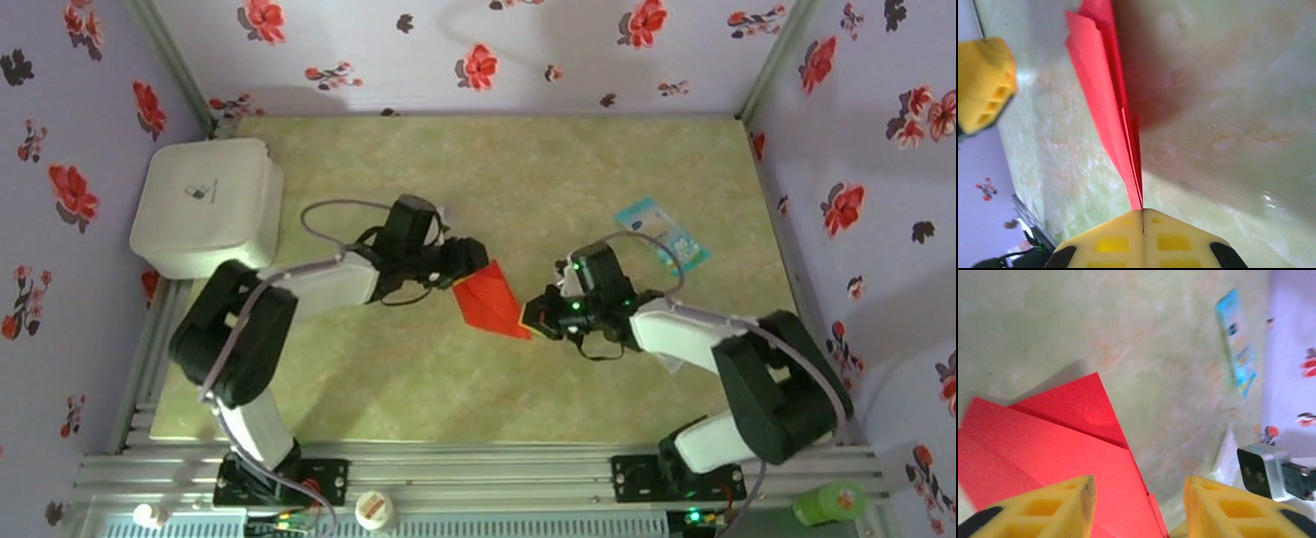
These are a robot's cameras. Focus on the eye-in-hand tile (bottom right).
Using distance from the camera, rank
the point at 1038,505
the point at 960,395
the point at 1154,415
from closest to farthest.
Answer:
the point at 1038,505, the point at 960,395, the point at 1154,415

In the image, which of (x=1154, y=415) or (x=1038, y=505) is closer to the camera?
(x=1038, y=505)

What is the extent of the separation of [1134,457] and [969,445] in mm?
133

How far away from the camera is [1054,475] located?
0.141m

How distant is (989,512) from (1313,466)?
0.201 m

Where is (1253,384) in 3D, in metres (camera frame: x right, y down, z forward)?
(0.265, -0.045, 0.497)

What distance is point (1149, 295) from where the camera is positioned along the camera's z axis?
210 millimetres

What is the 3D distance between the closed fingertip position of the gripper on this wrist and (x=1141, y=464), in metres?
0.127

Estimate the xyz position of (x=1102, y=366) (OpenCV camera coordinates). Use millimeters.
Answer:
(-27, -30, 174)

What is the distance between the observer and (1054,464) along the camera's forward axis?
5.51 inches

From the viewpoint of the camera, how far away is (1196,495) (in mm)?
78

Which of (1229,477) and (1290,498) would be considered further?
(1229,477)

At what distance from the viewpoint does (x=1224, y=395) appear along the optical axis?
0.371 m

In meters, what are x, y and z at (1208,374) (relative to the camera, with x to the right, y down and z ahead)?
(0.103, -0.043, 0.317)

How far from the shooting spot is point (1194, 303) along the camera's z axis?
27.4cm

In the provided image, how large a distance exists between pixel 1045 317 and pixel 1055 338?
0.013 meters

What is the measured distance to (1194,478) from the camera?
8.6 cm

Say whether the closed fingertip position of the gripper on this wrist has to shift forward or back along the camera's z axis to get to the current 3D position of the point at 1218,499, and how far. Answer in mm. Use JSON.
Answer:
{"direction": "back", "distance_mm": 26}

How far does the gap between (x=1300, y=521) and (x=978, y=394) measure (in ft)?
0.470

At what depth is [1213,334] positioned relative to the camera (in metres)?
0.320

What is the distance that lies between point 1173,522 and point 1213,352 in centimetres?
24.1

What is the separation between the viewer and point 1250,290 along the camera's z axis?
1.428 ft

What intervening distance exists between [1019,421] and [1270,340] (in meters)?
0.648

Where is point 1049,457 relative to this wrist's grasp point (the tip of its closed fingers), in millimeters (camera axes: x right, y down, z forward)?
(-56, 4, 43)

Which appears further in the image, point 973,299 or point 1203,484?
point 973,299

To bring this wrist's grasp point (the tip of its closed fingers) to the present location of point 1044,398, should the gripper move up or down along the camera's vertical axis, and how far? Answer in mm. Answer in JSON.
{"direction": "up", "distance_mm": 33}

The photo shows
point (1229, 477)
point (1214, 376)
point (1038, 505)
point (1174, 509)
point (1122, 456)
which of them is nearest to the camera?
point (1038, 505)
